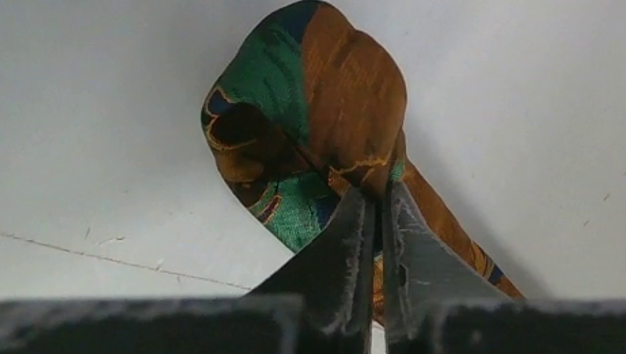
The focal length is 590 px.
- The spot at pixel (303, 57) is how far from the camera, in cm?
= 13.7
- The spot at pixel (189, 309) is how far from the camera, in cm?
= 3.6
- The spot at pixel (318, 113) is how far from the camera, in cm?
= 13.7
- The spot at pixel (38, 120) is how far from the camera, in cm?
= 13.5
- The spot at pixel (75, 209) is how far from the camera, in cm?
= 14.3
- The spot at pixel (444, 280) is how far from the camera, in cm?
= 8.3
